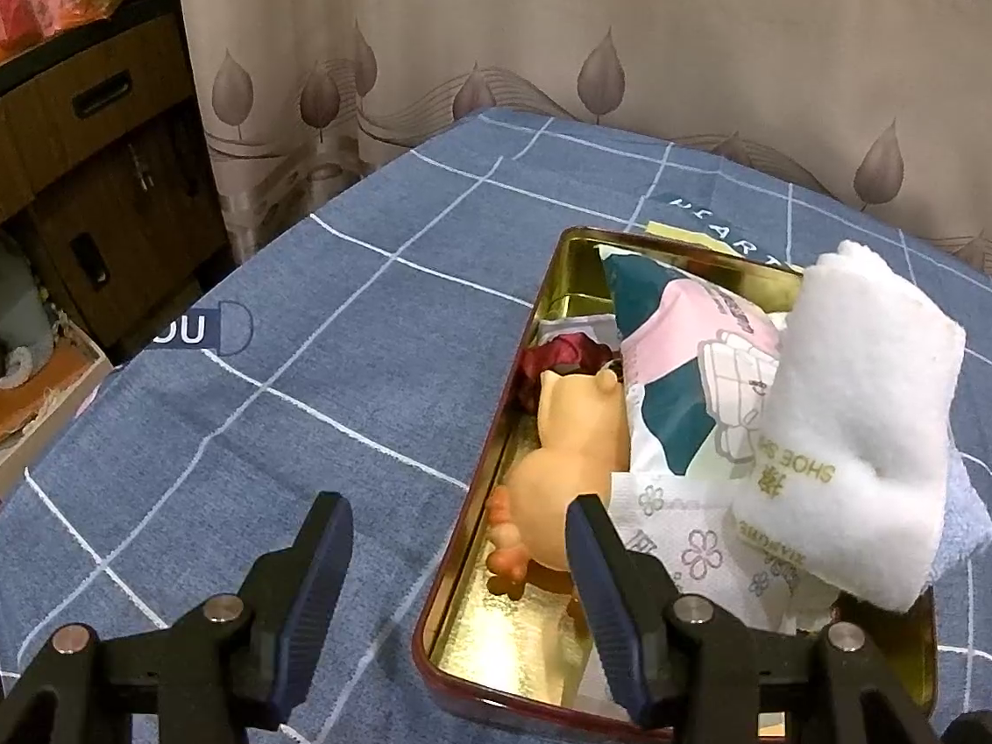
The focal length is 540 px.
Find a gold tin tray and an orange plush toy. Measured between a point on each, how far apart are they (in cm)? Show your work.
Gold tin tray: at (492, 658), depth ~ 16.9 cm
Orange plush toy: at (580, 449), depth ~ 17.8 cm
Gap across the image ~ 8.0 cm
Depth gap = 17.8 - 16.9 = 0.9 cm
Straight-line distance = sqrt(gap across the image**2 + depth gap**2) = sqrt(8.0**2 + 0.9**2) = 8.1 cm
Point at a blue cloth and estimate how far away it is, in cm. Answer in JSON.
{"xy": [386, 310], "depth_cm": 30.9}
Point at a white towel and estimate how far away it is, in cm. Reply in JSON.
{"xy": [843, 492], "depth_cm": 10.2}
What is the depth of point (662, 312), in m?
0.18
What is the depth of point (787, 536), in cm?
11.2
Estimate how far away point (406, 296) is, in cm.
31.8
